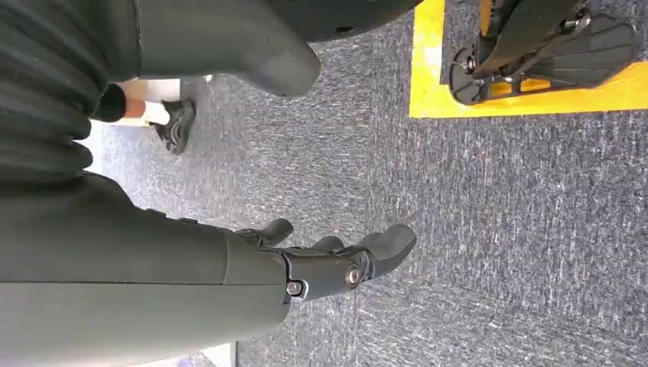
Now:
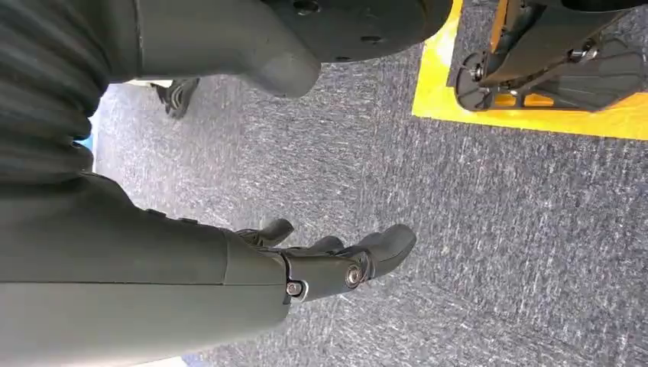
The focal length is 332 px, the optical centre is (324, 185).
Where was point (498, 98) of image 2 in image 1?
[494, 88]
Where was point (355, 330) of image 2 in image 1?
[380, 345]
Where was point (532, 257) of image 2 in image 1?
[553, 243]
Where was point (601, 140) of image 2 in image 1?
[605, 114]
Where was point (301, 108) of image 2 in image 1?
[299, 127]
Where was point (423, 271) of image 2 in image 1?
[442, 273]
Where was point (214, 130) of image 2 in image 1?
[215, 160]
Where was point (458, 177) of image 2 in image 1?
[465, 172]
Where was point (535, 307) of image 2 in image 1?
[565, 296]
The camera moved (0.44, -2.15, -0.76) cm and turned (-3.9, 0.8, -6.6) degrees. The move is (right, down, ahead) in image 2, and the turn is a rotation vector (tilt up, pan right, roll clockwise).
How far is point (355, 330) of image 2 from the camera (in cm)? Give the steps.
Match in image 1: (380, 345)
Lens distortion: small
With the camera's turn undone = (380, 345) rotated by (3.9, -0.8, 6.6) degrees = (357, 323)
Parallax in y = 323 − 330 = -7 px, too small to triangulate
Estimated depth ≈ 85.8 cm
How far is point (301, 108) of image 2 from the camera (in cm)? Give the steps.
Match in image 1: (299, 127)
Lens distortion: small
With the camera's turn undone = (299, 127) rotated by (3.9, -0.8, 6.6) degrees = (302, 101)
Parallax in y = 101 − 108 = -7 px, too small to triangulate
Estimated depth ≈ 98.2 cm
